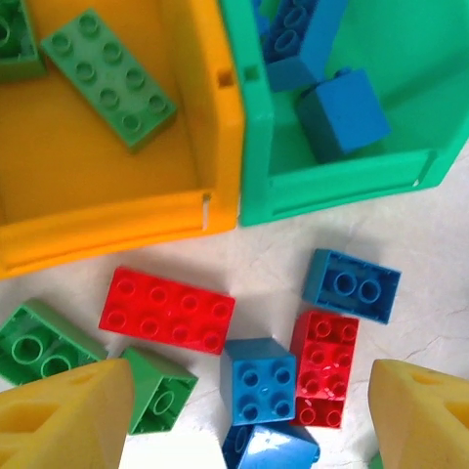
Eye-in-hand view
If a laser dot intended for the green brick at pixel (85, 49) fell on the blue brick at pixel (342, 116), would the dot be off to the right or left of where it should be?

right

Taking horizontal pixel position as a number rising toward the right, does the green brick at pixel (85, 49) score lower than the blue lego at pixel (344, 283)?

yes

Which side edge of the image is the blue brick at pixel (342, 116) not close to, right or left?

left

